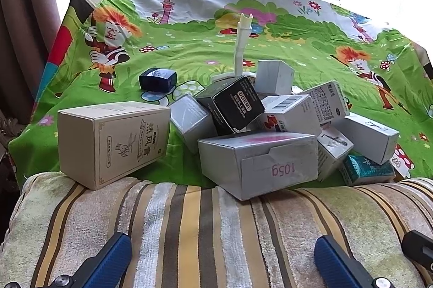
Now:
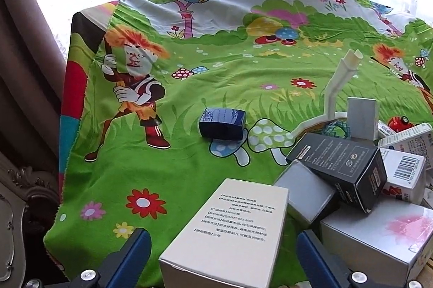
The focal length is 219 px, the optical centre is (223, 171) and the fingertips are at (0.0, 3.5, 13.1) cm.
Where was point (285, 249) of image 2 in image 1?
[170, 166]
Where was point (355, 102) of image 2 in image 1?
[264, 63]
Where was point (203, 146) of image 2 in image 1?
[137, 93]
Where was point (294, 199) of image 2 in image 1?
[176, 118]
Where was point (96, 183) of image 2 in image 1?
[55, 106]
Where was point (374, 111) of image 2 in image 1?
[279, 69]
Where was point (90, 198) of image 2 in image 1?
[47, 114]
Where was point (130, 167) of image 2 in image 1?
[80, 97]
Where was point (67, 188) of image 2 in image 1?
[36, 112]
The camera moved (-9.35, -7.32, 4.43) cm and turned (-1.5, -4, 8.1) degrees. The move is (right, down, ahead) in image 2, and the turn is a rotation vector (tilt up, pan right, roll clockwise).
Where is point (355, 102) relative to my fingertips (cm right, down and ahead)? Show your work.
Same point in image 1: (264, 63)
Lens distortion: too large to triangulate
Estimated depth ≈ 19.5 cm
Right of the camera ≈ 14.1 cm
Down from the camera ≈ -7.4 cm
From the fingertips = (right, down, depth) - fingertips = (14.1, -7.4, 19.5) - (0.0, 3.5, 13.1) = (14.1, -10.9, 6.4) cm
Between the fingers? no
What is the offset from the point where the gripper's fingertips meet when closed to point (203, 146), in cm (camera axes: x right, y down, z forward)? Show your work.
Same point in image 1: (137, 93)
Lens distortion: too large to triangulate
Estimated depth ≈ 24.1 cm
Right of the camera = (x - centre x) * depth / focal length = (203 - 223) * 24.1 / 219 = -2.2 cm
Down from the camera = (y - centre y) * depth / focal length = (146 - 171) * 24.1 / 219 = -2.8 cm
From the fingertips = (right, down, depth) - fingertips = (-2.2, -2.8, 24.1) - (0.0, 3.5, 13.1) = (-2.2, -6.3, 11.0) cm
Between the fingers? no
